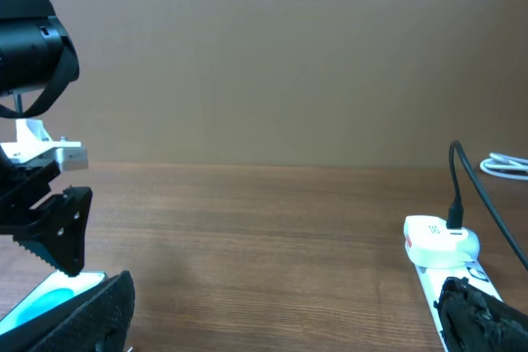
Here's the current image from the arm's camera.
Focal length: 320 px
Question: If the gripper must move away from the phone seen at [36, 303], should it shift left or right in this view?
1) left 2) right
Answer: 2

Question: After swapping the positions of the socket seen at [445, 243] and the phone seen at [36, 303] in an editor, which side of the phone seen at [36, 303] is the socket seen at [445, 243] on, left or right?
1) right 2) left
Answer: 2

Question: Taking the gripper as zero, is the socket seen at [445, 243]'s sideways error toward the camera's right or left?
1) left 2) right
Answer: 2

